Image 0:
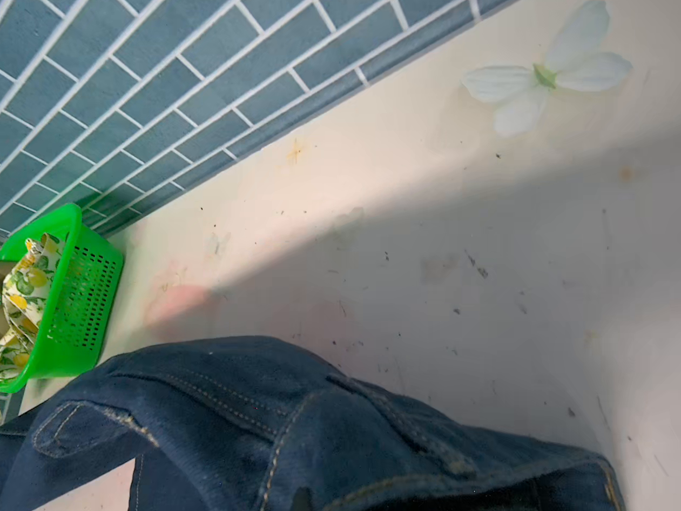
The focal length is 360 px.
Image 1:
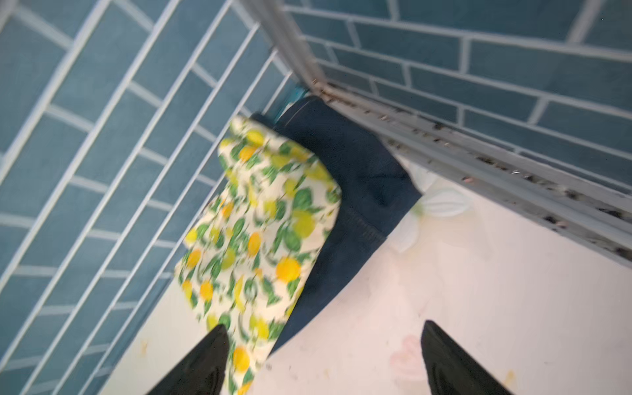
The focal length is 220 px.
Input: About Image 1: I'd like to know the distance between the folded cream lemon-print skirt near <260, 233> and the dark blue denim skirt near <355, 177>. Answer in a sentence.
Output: The dark blue denim skirt near <355, 177> lies at a distance from the folded cream lemon-print skirt near <260, 233> of about 11.3cm.
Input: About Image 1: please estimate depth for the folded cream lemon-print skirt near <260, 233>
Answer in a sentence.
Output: The camera is separated from the folded cream lemon-print skirt near <260, 233> by 23.3cm.
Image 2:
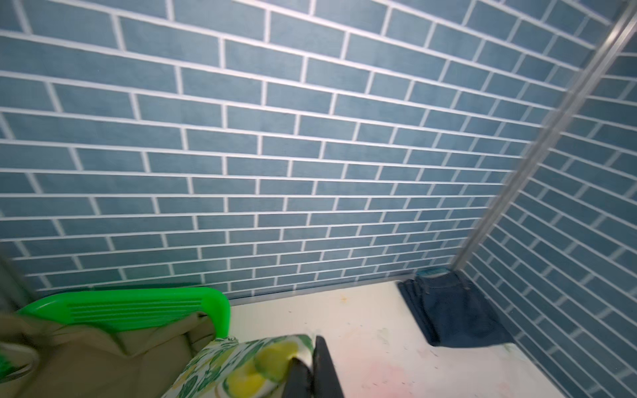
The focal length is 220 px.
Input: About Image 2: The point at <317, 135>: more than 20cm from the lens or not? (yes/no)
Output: Yes.
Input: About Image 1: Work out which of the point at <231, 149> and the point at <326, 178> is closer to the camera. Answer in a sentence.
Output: Measured from the camera, the closer of the point at <231, 149> and the point at <326, 178> is the point at <326, 178>.
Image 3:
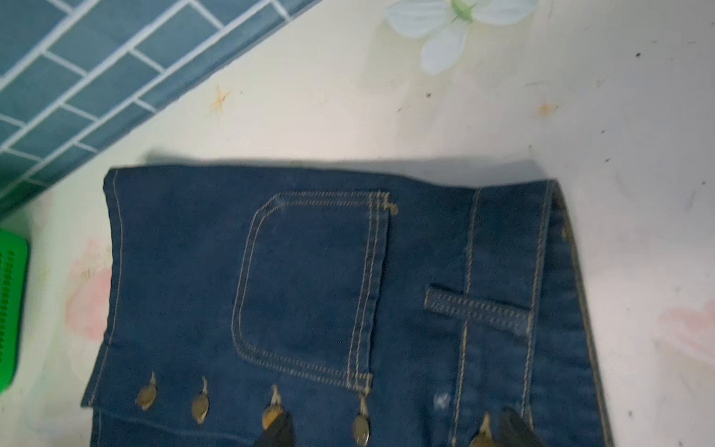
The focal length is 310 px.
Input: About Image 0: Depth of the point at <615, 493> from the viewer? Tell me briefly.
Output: The scene depth at the point at <615, 493> is 19.9cm.
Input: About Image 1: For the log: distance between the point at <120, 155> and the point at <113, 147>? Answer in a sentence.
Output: Taking depth into account, the point at <120, 155> and the point at <113, 147> are 1.2cm apart.
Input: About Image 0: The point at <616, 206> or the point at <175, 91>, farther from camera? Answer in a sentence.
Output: Out of the point at <616, 206> and the point at <175, 91>, the one further from the camera is the point at <175, 91>.
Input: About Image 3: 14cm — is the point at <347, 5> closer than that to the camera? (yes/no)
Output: No.
